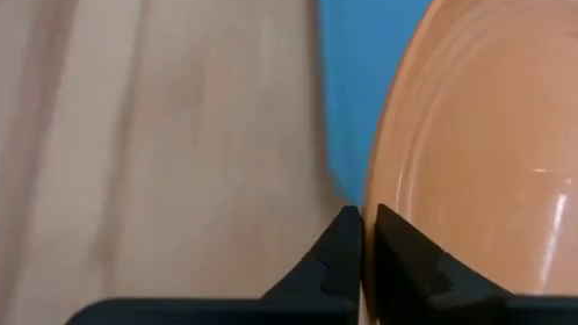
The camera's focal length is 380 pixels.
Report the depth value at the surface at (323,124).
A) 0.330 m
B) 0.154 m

A

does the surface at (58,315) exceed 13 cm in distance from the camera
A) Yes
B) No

A

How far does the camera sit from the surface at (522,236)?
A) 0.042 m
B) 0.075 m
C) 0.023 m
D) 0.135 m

D

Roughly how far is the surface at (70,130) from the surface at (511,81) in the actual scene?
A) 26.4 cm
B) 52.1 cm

A

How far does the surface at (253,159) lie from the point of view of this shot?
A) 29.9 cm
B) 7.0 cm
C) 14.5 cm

A

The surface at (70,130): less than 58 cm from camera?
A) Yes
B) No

A

